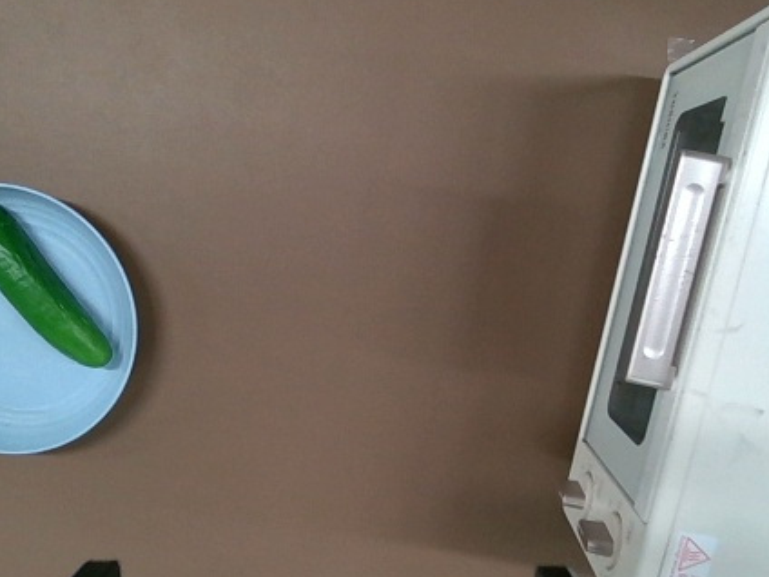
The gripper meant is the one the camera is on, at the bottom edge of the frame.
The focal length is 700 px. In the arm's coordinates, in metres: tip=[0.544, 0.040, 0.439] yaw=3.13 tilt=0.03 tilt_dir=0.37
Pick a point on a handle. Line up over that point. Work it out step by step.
Handle: at (700, 171)
Going straight down, the gripper lands at: (388, 317)
Offset right in the picture ≈ 0.178 m
Offset up in the picture ≈ 0.103 m
Picture right, in the arm's axes = (cos(yaw), sin(yaw)) = (cos(3.13), sin(3.13)) = (-1.000, 0.012)
Picture up, in the arm's axes = (-sin(yaw), cos(yaw)) = (-0.012, -1.000)
Move = offset right · picture right + offset up · picture up = 0.178 · (-1.000, 0.012) + 0.103 · (-0.012, -1.000) = (-0.179, -0.101) m
Target = tip + move = (0.544, 0.040) + (-0.179, -0.101) = (0.365, -0.061) m
Length of the move = √((-0.179)² + (-0.101)²) = 0.206 m
Already lined up (within 0.02 m)? 0.206 ≥ 0.02, so no
